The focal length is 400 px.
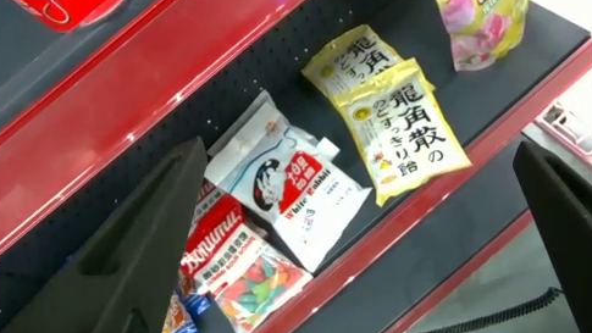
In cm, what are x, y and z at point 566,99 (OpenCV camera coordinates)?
(68.7, -17.0, 96.8)

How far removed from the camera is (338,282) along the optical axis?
0.544 metres

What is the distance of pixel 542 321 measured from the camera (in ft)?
2.631

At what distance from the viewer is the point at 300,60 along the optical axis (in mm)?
668

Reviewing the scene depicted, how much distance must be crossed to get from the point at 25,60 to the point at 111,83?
0.132 ft

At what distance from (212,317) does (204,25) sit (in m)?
0.468

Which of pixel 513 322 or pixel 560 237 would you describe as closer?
pixel 560 237

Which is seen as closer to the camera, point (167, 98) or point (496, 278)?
point (167, 98)

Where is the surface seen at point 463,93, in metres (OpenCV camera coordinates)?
(0.240, -0.104, 0.561)

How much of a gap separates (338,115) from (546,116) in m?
0.595

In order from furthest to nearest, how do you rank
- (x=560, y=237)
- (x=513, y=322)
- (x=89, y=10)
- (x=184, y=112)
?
(x=513, y=322)
(x=184, y=112)
(x=89, y=10)
(x=560, y=237)

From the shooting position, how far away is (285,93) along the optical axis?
0.681 meters

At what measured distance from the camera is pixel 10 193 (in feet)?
0.665

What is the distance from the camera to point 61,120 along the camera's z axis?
0.196 metres

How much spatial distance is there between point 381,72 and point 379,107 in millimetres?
64

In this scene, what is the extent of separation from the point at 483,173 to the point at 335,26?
1.591 ft

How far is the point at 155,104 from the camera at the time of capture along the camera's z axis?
20.4 centimetres

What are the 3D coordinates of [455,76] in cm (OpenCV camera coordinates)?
(23.5, -13.2, 57.7)

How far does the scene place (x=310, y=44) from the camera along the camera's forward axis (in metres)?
0.655

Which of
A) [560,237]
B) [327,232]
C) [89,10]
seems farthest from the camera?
[327,232]

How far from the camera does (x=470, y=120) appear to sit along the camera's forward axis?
54.1 cm

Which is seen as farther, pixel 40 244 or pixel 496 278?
pixel 496 278

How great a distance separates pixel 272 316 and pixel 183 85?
0.407 metres
